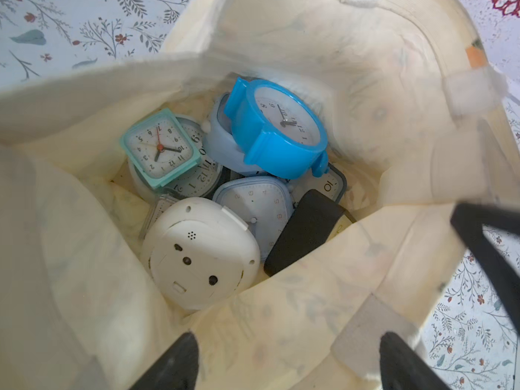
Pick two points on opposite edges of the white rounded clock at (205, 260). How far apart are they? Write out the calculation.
Actual span ≈ 9.1 cm
Edges: (170, 205), (228, 296)
Apparent span = √((228 − 170)² + (296 − 205)²) = 108 px
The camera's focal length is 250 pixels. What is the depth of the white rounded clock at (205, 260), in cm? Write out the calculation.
Distance = focal length × actual span ÷ apparent span = 250 × 9.1 ÷ 108 = 21.1 cm
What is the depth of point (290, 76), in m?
0.240
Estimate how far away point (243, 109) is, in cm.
23.7
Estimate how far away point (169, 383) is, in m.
0.074
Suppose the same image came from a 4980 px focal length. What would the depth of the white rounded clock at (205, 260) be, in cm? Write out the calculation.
Distance = focal length × actual span ÷ apparent span = 4980 × 9.1 ÷ 108 = 419.6 cm
